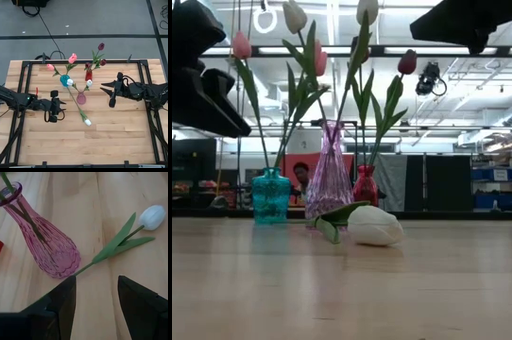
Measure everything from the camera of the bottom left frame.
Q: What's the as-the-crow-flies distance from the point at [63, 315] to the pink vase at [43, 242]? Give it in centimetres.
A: Approximately 16.4 centimeters.
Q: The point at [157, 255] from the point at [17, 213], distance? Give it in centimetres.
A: Approximately 19.8 centimeters.
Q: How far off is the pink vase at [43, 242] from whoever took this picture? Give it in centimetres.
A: Approximately 21.5 centimeters.
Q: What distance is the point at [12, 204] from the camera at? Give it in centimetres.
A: Approximately 16.0 centimeters.
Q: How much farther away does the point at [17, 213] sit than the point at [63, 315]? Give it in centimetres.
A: Approximately 10.6 centimeters.
